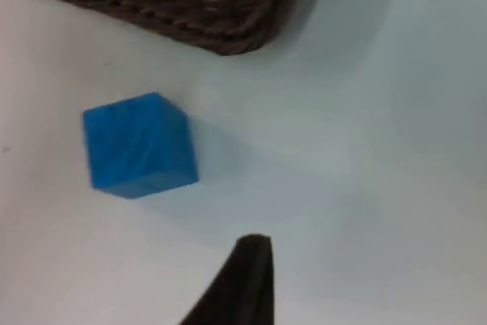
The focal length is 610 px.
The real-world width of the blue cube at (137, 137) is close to 6.6cm.
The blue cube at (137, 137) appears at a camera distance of 35.7cm.
